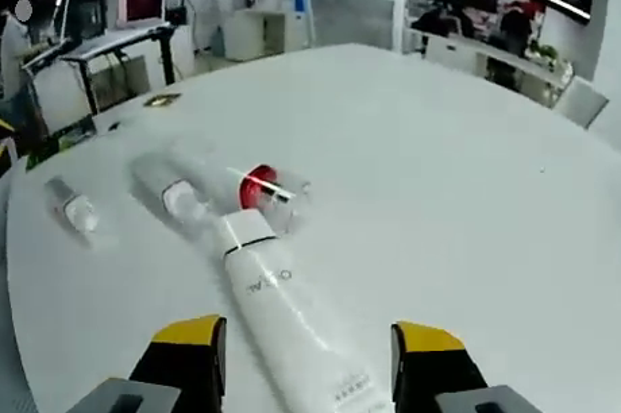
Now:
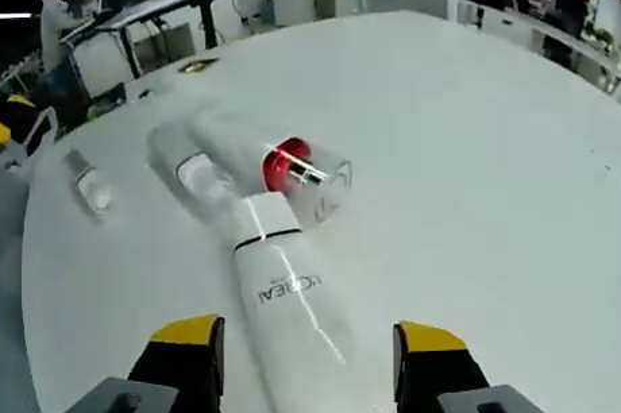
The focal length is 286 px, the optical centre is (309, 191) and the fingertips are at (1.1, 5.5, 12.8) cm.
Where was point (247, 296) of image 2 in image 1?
[240, 296]
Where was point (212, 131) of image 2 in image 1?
[190, 161]
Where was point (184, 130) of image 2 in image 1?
[163, 160]
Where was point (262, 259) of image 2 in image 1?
[252, 260]
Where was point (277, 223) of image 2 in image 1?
[255, 233]
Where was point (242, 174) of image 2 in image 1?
[220, 197]
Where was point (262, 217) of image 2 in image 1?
[238, 231]
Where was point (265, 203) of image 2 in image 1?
[241, 218]
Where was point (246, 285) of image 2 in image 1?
[237, 287]
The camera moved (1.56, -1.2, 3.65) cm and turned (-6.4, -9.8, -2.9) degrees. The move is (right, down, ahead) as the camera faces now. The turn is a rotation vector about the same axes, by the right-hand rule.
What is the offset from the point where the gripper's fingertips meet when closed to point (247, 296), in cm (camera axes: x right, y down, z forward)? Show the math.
Same point in image 1: (240, 296)
Lens distortion: small
Without the rotation = (240, 296) rotated by (6.4, 9.8, 2.9) degrees = (288, 257)
Disparity in x = 288 - 247 = 41 px
Pixels from centre = 288 - 309 = -21 px
Depth = (focal length · move right - pixels from centre · move ahead) / disparity = (286 · 1.56 - (-21) · 3.65) / 41 = (446.16 - (-76.65)) / 41 = 522.81 / 41 = 12.8 cm
Right of the camera ≈ -3.0 cm
Down from the camera ≈ 5.0 cm
From the fingertips = (right, down, depth) - fingertips = (-3.0, 5.0, 12.8) - (1.1, 5.5, 12.8) = (-4.1, -0.5, 0.0) cm
Would the fingertips close on that exact spot? maybe
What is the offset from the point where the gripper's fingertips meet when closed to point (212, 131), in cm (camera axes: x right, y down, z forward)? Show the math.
Same point in image 1: (190, 161)
Lens distortion: too large to triangulate
Depth by eye ≈ 22.0 cm
Right of the camera ≈ -7.9 cm
Down from the camera ≈ -4.9 cm
From the fingertips = (right, down, depth) - fingertips = (-7.9, -4.9, 22.0) - (1.1, 5.5, 12.8) = (-9.0, -10.4, 9.2) cm
Would the fingertips close on that exact spot? no
